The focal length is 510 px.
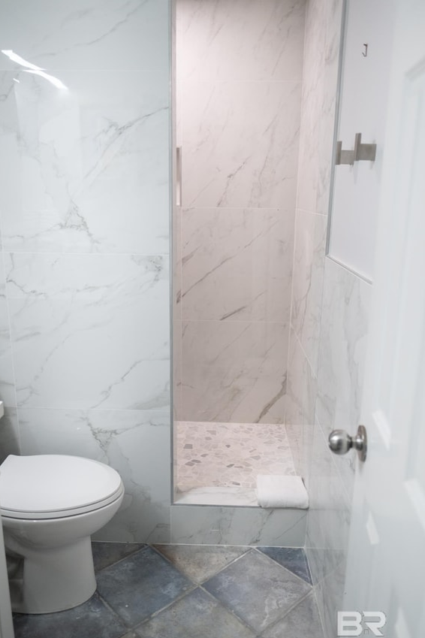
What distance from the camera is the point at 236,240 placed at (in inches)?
111

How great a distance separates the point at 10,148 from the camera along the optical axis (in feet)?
6.24

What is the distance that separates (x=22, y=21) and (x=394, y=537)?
196 cm

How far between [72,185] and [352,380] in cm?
124

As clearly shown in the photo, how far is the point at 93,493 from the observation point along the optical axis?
176cm

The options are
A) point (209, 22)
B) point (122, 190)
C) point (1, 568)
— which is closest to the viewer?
point (1, 568)

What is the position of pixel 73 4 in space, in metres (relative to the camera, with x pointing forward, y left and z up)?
(1.79, 0.48, 1.09)

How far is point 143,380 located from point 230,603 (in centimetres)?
89

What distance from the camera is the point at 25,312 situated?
2.03m

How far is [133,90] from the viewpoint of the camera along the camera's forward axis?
1836 millimetres

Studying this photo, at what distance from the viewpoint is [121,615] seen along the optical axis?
1.80m

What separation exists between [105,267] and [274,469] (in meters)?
1.29

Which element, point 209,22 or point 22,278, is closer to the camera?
point 22,278

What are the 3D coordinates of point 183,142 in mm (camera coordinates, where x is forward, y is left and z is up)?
(2725, 154, 936)

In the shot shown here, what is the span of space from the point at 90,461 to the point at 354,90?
5.22 feet

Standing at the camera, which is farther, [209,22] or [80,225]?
[209,22]

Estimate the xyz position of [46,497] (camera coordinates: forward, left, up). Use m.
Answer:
(1.72, 0.56, -0.61)

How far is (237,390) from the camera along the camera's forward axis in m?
3.04

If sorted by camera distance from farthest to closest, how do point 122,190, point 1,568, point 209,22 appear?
point 209,22 → point 122,190 → point 1,568

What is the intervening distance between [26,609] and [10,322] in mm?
1057

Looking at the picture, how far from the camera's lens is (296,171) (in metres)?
2.73

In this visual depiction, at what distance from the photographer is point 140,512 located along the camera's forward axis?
218cm

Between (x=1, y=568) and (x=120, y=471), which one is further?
(x=120, y=471)
